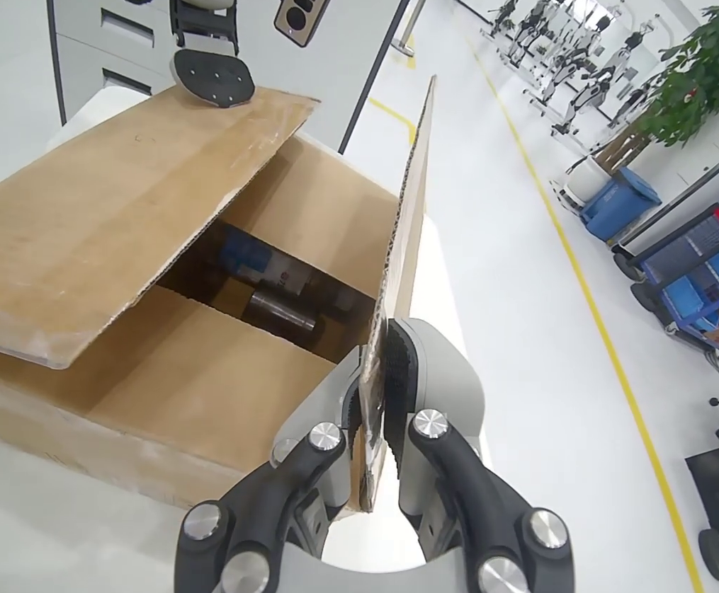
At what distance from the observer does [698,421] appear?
192.6 cm

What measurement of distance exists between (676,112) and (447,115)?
5.098ft

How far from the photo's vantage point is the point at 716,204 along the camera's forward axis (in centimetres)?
209.6

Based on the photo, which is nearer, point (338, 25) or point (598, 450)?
point (338, 25)

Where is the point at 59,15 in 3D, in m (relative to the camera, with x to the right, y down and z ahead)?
(-0.642, -0.606, 0.733)

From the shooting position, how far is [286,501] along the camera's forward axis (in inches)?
2.83

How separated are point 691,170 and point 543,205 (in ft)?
3.194

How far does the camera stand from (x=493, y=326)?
1.564m

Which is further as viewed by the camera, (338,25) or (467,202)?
(467,202)

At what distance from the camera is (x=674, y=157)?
7.635 feet

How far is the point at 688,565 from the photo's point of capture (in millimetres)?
1261

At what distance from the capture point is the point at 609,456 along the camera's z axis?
4.670ft

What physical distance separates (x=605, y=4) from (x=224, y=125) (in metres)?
6.201

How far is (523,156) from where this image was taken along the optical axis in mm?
3137

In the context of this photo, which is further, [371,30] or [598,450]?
[598,450]

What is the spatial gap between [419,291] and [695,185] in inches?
109.28

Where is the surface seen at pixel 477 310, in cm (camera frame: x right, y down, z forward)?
(55.4, 8.6, 158.3)
